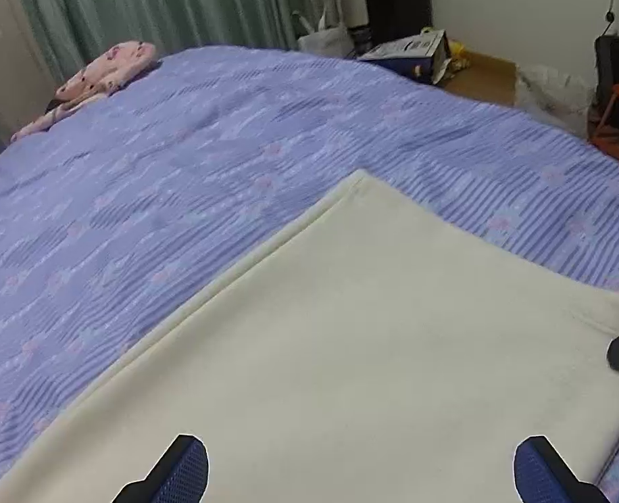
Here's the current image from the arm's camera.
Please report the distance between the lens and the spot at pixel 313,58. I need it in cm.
68.3 centimetres

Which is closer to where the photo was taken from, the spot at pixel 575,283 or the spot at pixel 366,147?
the spot at pixel 575,283

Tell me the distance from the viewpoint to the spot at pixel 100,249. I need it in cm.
34.8 centimetres

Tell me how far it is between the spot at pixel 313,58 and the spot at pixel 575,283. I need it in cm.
60.9 centimetres

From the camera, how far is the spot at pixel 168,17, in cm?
165.0 centimetres

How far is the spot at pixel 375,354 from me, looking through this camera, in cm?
21.2 centimetres

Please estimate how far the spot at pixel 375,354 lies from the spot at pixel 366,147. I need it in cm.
24.0 centimetres

